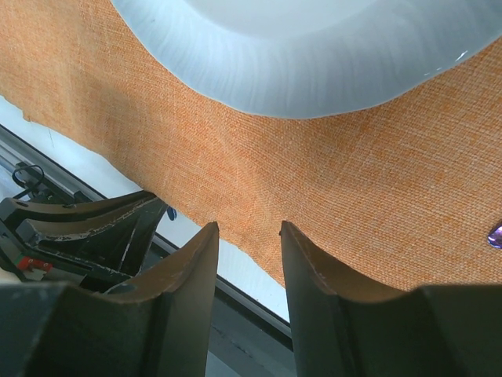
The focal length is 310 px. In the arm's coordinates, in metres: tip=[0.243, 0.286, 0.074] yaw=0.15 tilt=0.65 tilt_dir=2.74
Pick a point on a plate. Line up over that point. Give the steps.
Plate: at (299, 59)
Where the gripper would land: (296, 183)
Offset right in the picture ≈ 0.009 m
Offset up in the picture ≈ 0.074 m
Picture right, in the arm's axes = (cos(yaw), sin(yaw)) = (cos(0.15), sin(0.15)) = (0.989, 0.149)
Picture up, in the arm's axes = (-sin(yaw), cos(yaw)) = (-0.149, 0.989)
Move = offset right * picture right + offset up * picture up = 0.009 * (0.989, 0.149) + 0.074 * (-0.149, 0.989) = (-0.002, 0.075) m
Target = tip + move = (0.243, 0.286) + (-0.002, 0.075) = (0.241, 0.361) m
Distance to move = sqrt((-0.002)^2 + 0.075^2) = 0.075 m
Already lined up (within 0.02 m)? 0.075 >= 0.02, so no
